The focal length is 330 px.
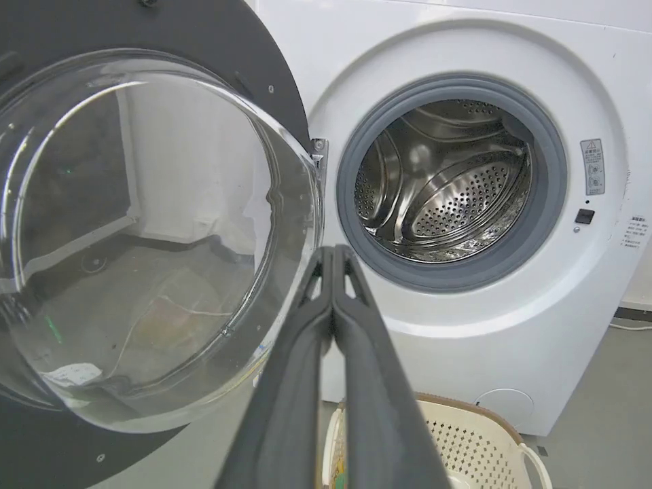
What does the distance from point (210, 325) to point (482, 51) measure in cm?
46.4

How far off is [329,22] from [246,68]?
6.79 inches

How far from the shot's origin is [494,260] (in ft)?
1.742

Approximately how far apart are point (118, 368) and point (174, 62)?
0.242 metres

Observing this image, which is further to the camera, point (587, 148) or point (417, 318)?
point (417, 318)

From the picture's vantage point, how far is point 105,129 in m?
0.225

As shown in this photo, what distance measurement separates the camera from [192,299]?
0.311m

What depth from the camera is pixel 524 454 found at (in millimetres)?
476

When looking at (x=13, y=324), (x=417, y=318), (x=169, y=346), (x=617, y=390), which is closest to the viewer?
(x=13, y=324)

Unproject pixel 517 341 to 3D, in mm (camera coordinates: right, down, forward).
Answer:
(324, 166, 549)

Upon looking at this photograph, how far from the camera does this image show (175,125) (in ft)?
0.835

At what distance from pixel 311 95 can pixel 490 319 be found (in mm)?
462

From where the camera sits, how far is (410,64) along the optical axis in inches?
17.07

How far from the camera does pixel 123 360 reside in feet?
0.874

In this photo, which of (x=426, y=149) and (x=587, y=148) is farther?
(x=426, y=149)

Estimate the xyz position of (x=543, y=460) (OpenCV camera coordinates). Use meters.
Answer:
(0.421, 0.422, 0.617)

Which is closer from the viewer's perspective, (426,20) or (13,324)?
(13,324)

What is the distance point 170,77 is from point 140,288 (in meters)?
0.164

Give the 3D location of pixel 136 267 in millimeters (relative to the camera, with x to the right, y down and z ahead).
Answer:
(-149, 18, 264)

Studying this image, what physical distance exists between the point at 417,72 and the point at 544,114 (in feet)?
0.592

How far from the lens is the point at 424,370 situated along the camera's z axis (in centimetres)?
60.4

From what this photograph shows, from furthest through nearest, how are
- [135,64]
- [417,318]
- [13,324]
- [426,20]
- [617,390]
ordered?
[617,390], [417,318], [426,20], [135,64], [13,324]

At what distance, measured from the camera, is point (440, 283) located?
21.73 inches
